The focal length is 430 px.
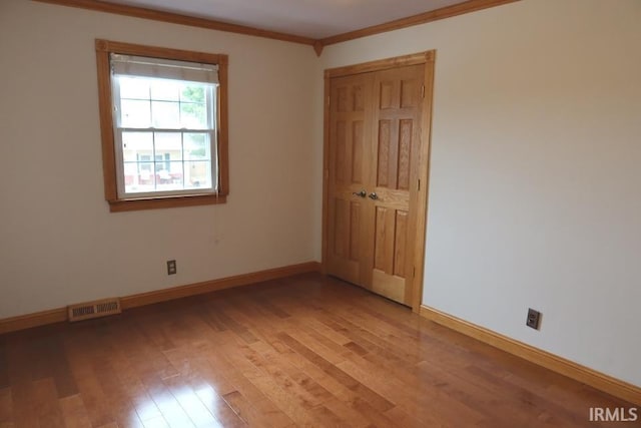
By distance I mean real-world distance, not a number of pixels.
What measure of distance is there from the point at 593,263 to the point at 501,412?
3.37 ft

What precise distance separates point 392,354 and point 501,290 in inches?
35.1

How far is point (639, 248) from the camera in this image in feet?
7.77

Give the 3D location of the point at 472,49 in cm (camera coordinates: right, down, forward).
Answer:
(107, -116, 306)

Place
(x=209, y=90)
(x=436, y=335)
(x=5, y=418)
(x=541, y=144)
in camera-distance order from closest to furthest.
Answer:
(x=5, y=418), (x=541, y=144), (x=436, y=335), (x=209, y=90)

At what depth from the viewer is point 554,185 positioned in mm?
2686

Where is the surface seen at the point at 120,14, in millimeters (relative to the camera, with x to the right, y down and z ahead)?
(-1521, -1517, 3297)

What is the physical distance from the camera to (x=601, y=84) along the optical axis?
2.44m

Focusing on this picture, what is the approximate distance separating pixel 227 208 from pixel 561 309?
2816 millimetres

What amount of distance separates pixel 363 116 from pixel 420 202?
101cm

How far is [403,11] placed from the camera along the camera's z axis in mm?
3287

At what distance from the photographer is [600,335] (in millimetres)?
2549

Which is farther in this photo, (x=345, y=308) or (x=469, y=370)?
(x=345, y=308)

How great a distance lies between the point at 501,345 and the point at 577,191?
117 cm

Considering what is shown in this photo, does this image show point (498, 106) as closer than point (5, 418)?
No

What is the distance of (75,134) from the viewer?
10.6 feet

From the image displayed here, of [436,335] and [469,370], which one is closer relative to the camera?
[469,370]

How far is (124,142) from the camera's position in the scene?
11.3 feet

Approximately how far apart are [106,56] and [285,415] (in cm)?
284

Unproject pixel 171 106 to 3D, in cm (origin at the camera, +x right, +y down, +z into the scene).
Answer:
(-126, -90, 366)

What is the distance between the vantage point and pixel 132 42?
3.37 m

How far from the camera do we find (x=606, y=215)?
2473 millimetres

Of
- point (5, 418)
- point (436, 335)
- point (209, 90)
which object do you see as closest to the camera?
point (5, 418)
